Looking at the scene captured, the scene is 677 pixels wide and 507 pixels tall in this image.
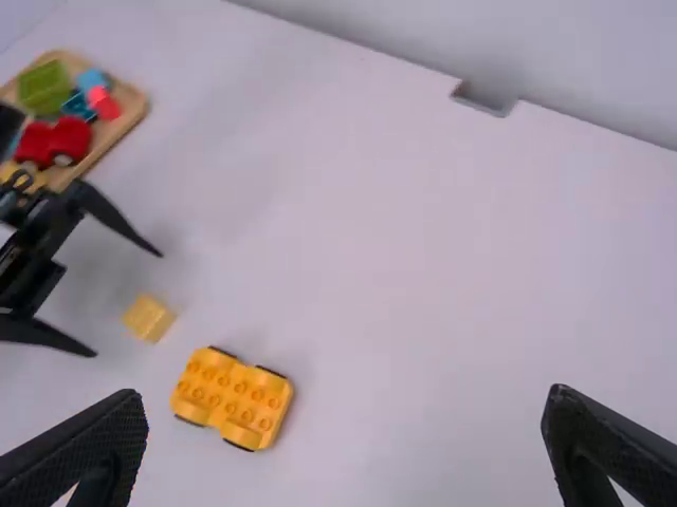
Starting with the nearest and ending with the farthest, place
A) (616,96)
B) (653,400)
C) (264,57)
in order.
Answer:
(653,400) < (616,96) < (264,57)

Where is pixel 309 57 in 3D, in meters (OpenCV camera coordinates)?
(-0.038, -0.254, 0.521)

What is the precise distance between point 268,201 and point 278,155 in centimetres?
5.9

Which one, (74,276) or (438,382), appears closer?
(438,382)

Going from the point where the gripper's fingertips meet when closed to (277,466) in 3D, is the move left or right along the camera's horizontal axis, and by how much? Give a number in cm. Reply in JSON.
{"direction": "left", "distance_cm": 4.8}

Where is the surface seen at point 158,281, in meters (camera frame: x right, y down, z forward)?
(-0.183, 0.023, 0.416)

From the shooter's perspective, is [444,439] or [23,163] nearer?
[444,439]

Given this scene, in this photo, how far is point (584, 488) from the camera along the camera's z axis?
80mm

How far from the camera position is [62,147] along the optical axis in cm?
49.4

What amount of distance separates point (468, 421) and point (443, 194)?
0.202 meters

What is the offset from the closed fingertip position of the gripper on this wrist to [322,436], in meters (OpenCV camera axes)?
(-0.014, 0.103, 0.225)

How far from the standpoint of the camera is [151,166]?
1.610 feet

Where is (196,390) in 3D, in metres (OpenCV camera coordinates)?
(-0.116, 0.106, 0.333)

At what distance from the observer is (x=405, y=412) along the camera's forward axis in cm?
31.5

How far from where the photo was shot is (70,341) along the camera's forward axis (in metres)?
0.326

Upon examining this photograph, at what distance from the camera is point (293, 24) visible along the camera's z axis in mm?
559

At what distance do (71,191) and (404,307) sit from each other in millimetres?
286

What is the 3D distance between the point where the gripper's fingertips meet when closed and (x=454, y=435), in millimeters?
242

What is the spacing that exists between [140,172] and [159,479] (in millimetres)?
335

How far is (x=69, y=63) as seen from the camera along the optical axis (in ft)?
2.021

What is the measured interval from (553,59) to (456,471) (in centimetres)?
37.8

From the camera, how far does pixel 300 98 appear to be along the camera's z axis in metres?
0.490

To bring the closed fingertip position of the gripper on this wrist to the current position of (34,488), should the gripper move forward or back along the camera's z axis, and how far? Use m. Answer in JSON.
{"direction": "back", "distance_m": 0.032}

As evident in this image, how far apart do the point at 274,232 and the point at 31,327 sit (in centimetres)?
21.2

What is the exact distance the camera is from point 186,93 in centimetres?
53.7

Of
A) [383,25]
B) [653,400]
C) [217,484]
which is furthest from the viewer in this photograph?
[383,25]

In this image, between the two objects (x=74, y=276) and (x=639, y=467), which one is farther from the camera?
(x=74, y=276)
